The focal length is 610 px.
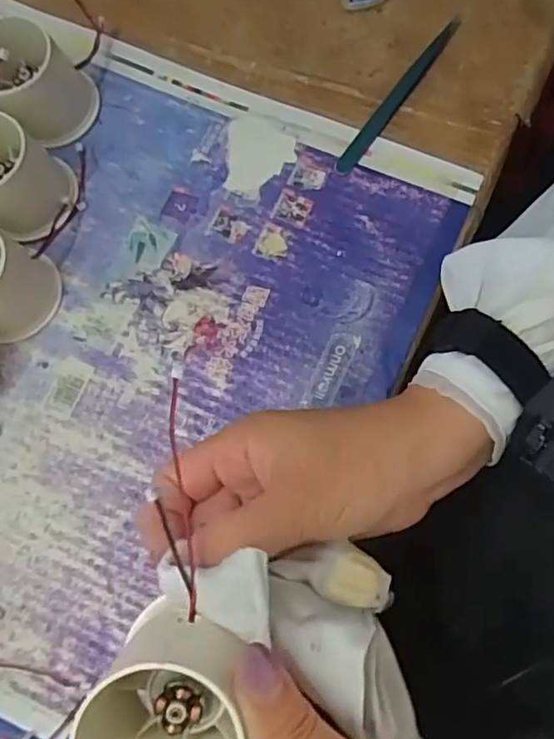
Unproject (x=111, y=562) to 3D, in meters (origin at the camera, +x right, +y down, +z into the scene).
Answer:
(-0.080, 0.098, 0.338)

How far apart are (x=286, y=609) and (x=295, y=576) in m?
0.023

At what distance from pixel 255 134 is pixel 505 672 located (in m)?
0.344

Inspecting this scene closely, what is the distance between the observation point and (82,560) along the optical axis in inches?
13.42

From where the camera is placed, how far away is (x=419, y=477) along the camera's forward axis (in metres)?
0.239

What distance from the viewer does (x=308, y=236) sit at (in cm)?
35.4

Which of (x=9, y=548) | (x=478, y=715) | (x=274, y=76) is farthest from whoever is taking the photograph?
(x=274, y=76)

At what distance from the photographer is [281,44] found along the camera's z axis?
38.8cm

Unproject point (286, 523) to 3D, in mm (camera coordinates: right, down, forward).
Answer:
(6, 54, 222)

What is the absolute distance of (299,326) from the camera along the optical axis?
34.6 cm

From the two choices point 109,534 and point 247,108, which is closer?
point 109,534

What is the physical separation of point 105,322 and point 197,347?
0.183ft

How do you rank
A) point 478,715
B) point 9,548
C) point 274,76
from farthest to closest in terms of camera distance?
point 274,76 > point 9,548 > point 478,715

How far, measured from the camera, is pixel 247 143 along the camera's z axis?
0.374 m

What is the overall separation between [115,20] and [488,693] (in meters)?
0.467

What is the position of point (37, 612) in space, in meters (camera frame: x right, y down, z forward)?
(-0.115, 0.121, 0.340)

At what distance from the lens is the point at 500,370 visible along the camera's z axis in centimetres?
25.0

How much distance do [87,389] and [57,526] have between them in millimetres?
73

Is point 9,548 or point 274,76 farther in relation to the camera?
point 274,76

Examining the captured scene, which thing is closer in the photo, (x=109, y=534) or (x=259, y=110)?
(x=109, y=534)

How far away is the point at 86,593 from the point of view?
0.337 metres

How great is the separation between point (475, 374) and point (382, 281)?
108mm

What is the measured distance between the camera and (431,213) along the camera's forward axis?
34.1cm
